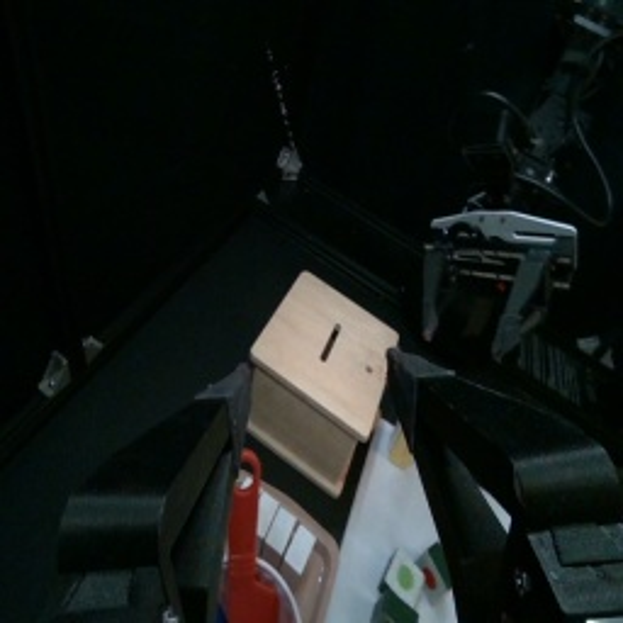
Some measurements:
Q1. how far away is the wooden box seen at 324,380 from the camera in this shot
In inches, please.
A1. 16.4 inches

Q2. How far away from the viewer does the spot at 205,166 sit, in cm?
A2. 56.2 centimetres

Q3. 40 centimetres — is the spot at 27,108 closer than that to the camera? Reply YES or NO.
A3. YES

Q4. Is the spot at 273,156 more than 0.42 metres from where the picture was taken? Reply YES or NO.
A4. YES

